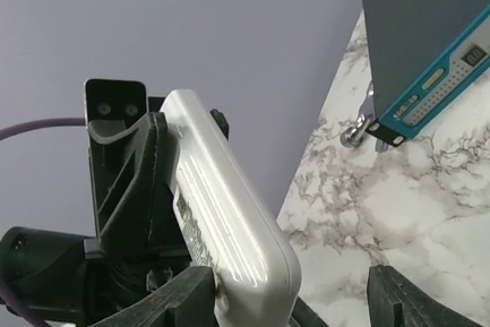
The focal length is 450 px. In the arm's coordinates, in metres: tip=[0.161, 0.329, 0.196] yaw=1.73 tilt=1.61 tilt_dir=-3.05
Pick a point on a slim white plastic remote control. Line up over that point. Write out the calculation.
Slim white plastic remote control: at (231, 233)
Spot straight below the gripper: (290, 278)
Error right in the picture ~ -0.004 m
Error up in the picture ~ 0.013 m
Picture right, in the arm's axes = (cos(yaw), sin(yaw)) = (cos(1.73), sin(1.73)) = (-0.159, 0.987)
Picture up, in the arm's axes = (-sin(yaw), cos(yaw)) = (-0.987, -0.159)
Move = error right * picture right + error up * picture up = -0.004 * (-0.159, 0.987) + 0.013 * (-0.987, -0.159) = (-0.012, -0.006) m
Goal = tip + move = (0.161, 0.329) + (-0.012, -0.006) = (0.149, 0.323) m
Length of the move = sqrt((-0.012)**2 + (-0.006)**2) = 0.013 m
Lined up already (within 0.02 m)? 0.013 < 0.02, so yes
